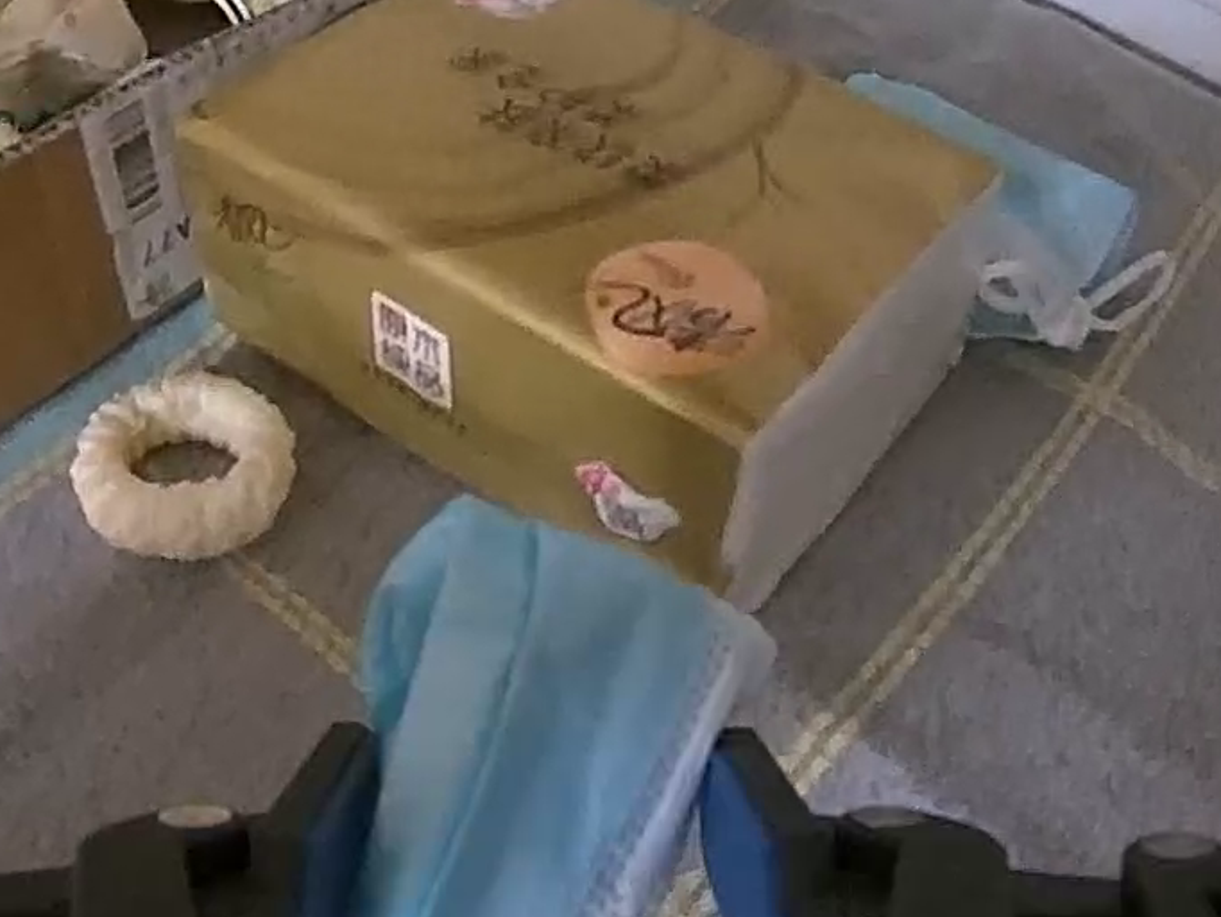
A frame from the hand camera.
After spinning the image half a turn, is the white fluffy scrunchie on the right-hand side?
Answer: yes
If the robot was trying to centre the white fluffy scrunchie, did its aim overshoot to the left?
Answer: no
